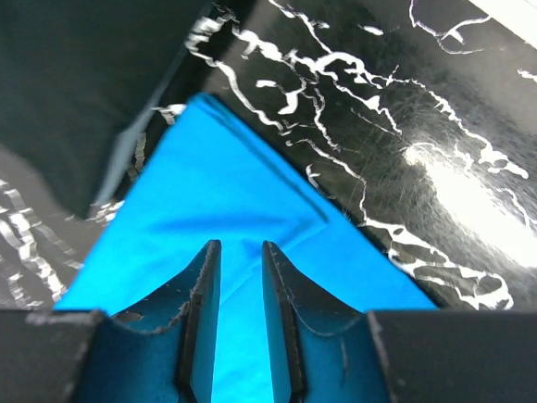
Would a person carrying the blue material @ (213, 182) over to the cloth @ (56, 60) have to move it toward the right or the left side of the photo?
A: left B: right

A

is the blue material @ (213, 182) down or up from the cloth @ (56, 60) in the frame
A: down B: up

A

